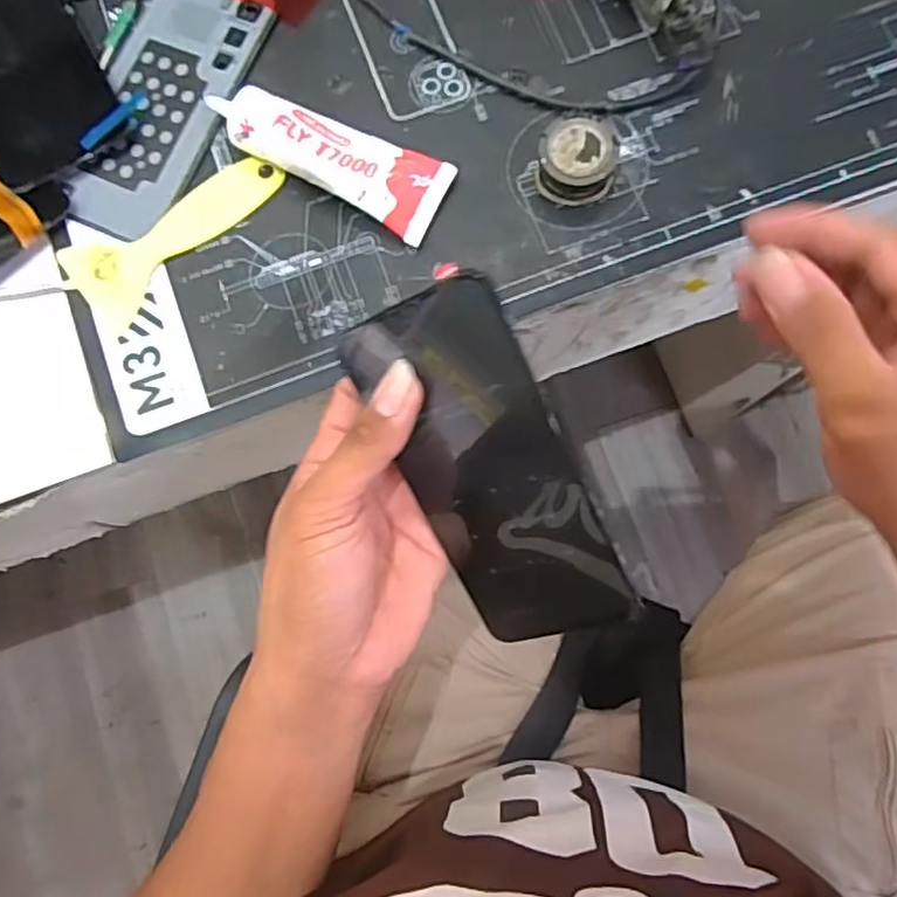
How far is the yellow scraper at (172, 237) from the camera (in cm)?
36.0
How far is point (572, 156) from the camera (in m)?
0.34
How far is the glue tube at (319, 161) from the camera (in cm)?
35.2
